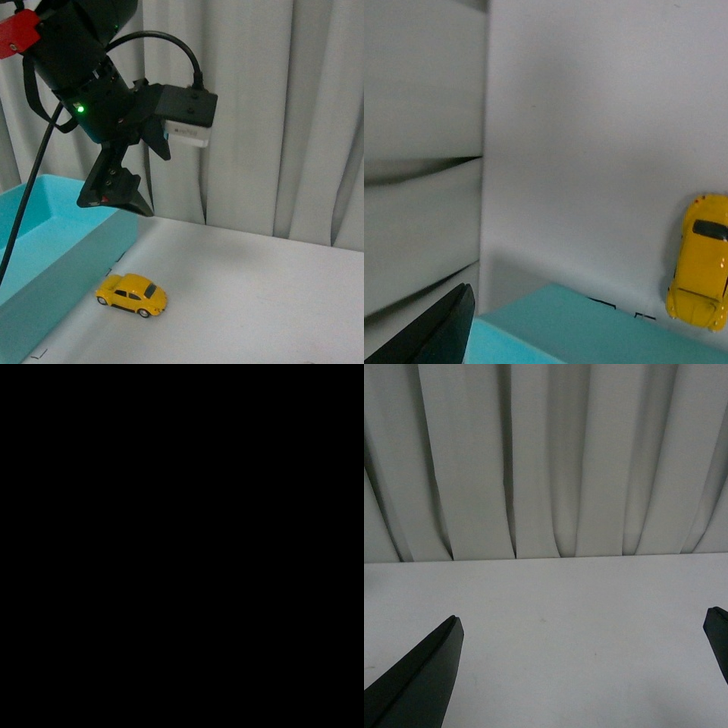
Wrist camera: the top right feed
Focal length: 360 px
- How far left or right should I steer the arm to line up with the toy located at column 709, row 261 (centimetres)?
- Looks like 8.0 cm right.
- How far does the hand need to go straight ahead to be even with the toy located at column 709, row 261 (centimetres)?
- About 11.4 cm along the axis.
